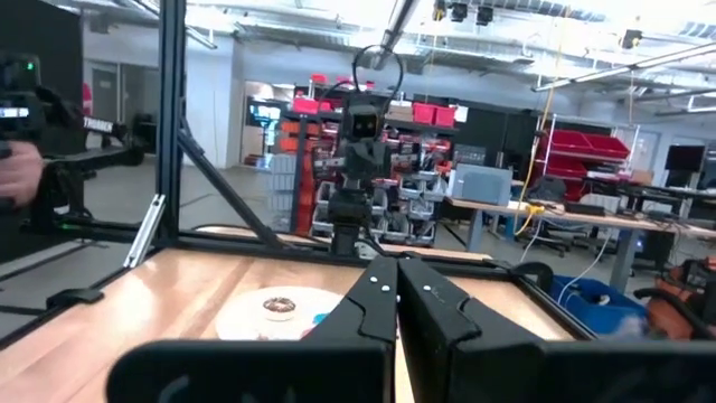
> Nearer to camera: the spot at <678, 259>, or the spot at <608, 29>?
The spot at <678, 259>
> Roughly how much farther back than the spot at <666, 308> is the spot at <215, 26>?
About 2.63 m
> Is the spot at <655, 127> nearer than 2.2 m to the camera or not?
No
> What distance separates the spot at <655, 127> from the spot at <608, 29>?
About 1.74 m
